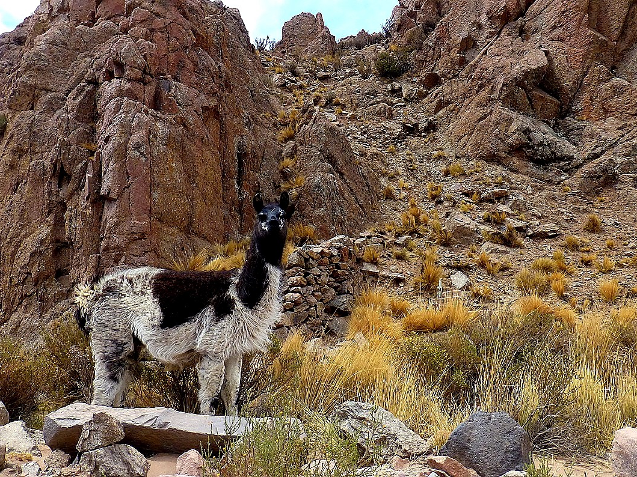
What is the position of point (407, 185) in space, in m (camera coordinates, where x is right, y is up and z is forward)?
(3.43, 2.03, 17.22)

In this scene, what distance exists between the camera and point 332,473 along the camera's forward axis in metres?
2.69

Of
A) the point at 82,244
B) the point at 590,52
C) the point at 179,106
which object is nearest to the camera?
the point at 82,244

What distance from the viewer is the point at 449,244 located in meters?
13.8

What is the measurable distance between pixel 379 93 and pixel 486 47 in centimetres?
552

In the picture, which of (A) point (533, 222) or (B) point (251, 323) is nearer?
(B) point (251, 323)

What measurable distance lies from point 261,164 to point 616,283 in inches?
408

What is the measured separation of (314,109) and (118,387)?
14066 millimetres

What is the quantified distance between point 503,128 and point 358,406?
54.3 ft

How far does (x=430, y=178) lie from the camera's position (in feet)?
57.9

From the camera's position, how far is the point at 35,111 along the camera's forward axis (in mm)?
11744

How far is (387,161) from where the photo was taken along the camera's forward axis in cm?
1863

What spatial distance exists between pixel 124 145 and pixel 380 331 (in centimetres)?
698

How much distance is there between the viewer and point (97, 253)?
9552 millimetres

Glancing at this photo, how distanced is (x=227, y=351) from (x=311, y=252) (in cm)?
626

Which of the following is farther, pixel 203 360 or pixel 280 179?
pixel 280 179

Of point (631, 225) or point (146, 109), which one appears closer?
point (146, 109)

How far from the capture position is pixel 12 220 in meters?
10.4

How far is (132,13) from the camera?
13026mm

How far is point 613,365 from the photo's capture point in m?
6.28

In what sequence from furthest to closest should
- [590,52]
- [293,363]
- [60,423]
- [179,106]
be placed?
1. [590,52]
2. [179,106]
3. [293,363]
4. [60,423]

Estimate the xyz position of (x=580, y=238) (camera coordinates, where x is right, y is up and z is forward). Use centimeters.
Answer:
(831, -1, 1412)

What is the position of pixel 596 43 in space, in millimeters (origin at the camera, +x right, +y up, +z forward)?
(11521, 8090, 18475)
